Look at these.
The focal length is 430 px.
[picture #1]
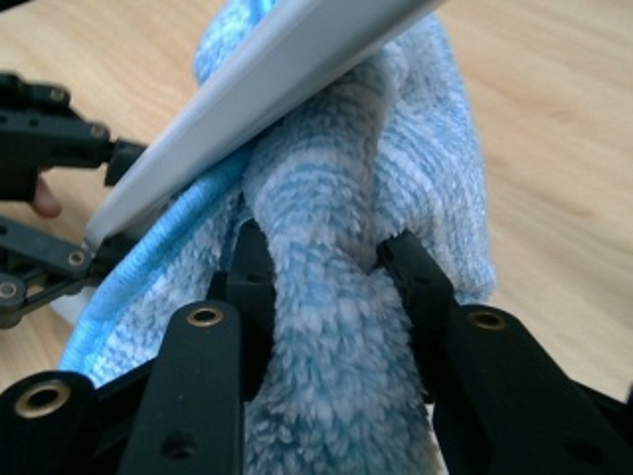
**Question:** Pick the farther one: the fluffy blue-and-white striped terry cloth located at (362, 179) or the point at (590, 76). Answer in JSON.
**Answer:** {"result": "point at (590, 76)"}

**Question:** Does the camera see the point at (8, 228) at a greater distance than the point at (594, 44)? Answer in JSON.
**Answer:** {"result": false}

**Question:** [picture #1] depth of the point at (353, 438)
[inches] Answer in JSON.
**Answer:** {"result_in": 3}

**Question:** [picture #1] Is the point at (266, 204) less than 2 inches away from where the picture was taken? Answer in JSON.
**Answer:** {"result": false}

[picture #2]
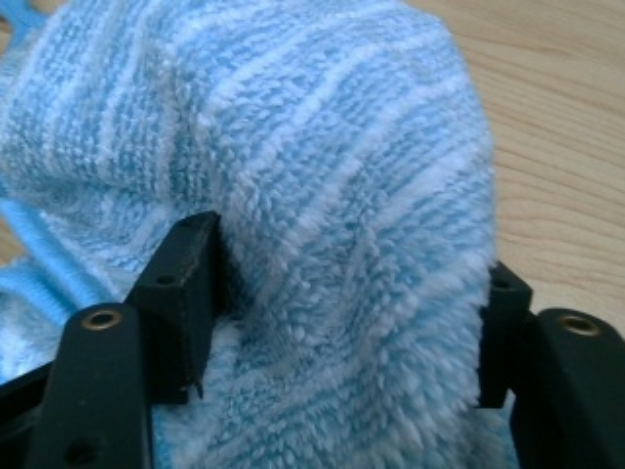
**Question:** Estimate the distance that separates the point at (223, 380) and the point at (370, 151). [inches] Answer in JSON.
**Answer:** {"result_in": 2}

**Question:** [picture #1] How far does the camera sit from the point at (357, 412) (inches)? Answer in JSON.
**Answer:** {"result_in": 3}

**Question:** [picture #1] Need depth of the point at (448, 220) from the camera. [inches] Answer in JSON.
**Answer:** {"result_in": 4}

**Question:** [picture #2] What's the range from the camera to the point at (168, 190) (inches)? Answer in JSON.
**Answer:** {"result_in": 4}

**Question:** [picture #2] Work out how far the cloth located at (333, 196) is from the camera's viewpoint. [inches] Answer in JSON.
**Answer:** {"result_in": 3}

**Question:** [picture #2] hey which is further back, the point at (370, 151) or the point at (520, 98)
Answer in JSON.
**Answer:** {"result": "point at (520, 98)"}

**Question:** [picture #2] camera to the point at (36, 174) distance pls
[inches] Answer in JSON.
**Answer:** {"result_in": 4}

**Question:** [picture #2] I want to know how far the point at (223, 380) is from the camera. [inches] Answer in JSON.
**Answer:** {"result_in": 3}

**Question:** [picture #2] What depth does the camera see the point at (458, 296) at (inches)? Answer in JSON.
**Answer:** {"result_in": 3}

